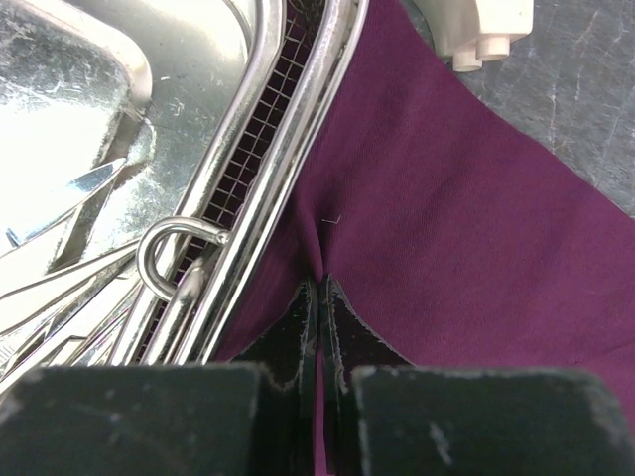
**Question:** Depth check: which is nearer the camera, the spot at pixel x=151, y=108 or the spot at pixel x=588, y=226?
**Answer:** Should be the spot at pixel x=151, y=108.

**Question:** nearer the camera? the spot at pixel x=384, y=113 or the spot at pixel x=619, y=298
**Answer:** I'd say the spot at pixel x=384, y=113.

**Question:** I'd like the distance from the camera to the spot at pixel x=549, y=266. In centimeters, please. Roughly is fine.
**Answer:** 16 cm, roughly.

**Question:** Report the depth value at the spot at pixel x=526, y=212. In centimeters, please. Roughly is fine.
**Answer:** I'd say 16 cm.

